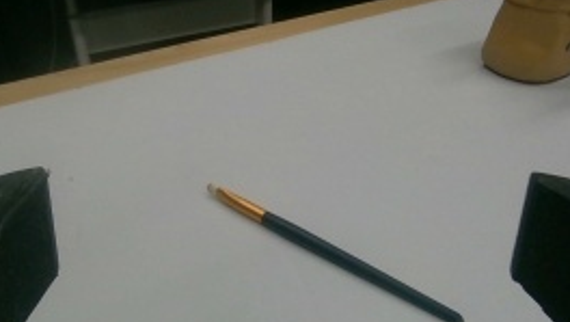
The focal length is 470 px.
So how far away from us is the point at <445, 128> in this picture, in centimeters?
35.0 cm
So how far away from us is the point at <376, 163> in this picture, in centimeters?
31.2 cm
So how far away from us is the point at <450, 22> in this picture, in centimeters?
54.2 cm
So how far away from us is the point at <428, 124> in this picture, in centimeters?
35.4 cm
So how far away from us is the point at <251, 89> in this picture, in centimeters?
39.8 cm
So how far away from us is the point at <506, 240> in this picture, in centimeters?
25.5 cm
